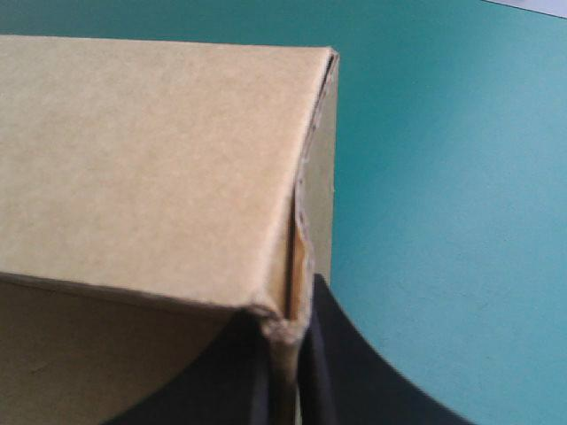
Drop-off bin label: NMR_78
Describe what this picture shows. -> A close-up of the corner of a brown cardboard box, with a dark shape beneath it, against a plain teal surface.
Report the depth value at the spot near [160, 159]. In centimetres, please. Tell me briefly. -> About 10.4 cm.
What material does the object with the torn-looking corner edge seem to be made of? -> It seems to be made of cardboard.
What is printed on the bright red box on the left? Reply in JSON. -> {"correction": "The box on the left is plain brown, not bright red, and no printing is visible on it."}
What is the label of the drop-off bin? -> The drop-off bin's label is NMR_78.
